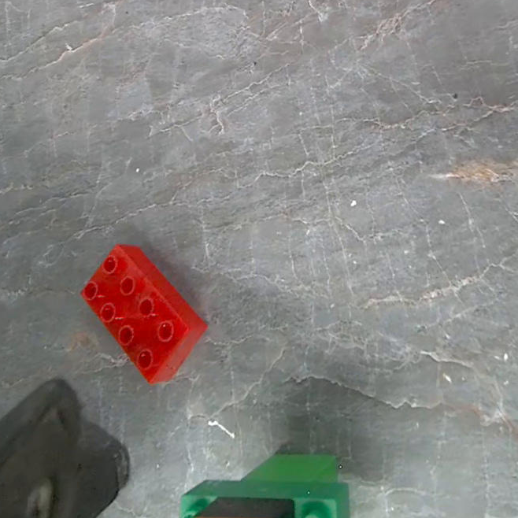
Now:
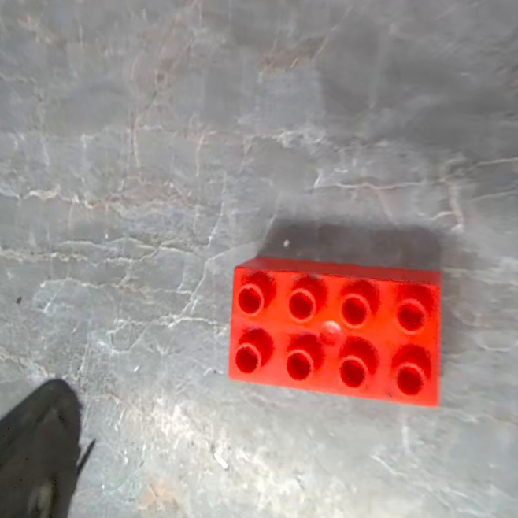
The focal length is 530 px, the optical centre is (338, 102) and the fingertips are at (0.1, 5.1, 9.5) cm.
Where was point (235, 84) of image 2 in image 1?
[105, 97]
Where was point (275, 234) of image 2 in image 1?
[132, 166]
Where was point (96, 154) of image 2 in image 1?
[32, 158]
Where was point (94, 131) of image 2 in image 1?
[31, 146]
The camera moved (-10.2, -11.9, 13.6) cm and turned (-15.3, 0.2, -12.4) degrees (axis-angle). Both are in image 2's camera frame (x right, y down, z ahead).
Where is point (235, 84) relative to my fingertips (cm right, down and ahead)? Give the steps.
In image 1: (105, 97)
Lens distortion: small
Without the rotation = (105, 97) rotated by (15.3, -0.2, 12.4) degrees = (113, -102)
Disparity in y = -102 − 84 = -186 px
Pixels from centre = -102 − 102 = -204 px
Depth = (focal length × move down − pixels from centre × move ahead) / disparity = (530 × (-11.9) − (-204) × 13.6) / (-186) = (-6307 − (-2774.4)) / (-186) = -3532.6 / (-186) = 19.0 cm
Right of the camera = (x − centre x) × depth / focal length = (235 − 338) × 19.0 / 530 = -3.7 cm
Down from the camera = (y − centre y) × depth / focal length = (84 − 102) × 19.0 / 530 = -0.6 cm
From the fingertips = (right, down, depth) − fingertips = (-3.7, -0.6, 19.0) − (0.1, 5.1, 9.5) = (-3.8, -5.7, 9.5) cm
Is that point where the fingertips would close? no
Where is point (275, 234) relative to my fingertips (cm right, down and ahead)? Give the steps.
In image 1: (132, 166)
Lens distortion: small
Without the rotation = (132, 166) rotated by (15.3, -0.2, 12.4) degrees = (133, -22)
Disparity in y = -22 − 234 = -256 px
Pixels from centre = -22 − 102 = -124 px
Depth = (focal length × move down − pixels from centre × move ahead) / disparity = (530 × (-11.9) − (-124) × 13.6) / (-256) = (-6307 − (-1686.4)) / (-256) = -4620.6 / (-256) = 18.0 cm
Right of the camera ≈ -2.2 cm
Down from the camera ≈ 4.2 cm
From the fingertips = (right, down, depth) − fingertips = (-2.2, 4.2, 18.0) − (0.1, 5.1, 9.5) = (-2.3, -0.9, 8.5) cm
Is that point where the fingertips would close? no
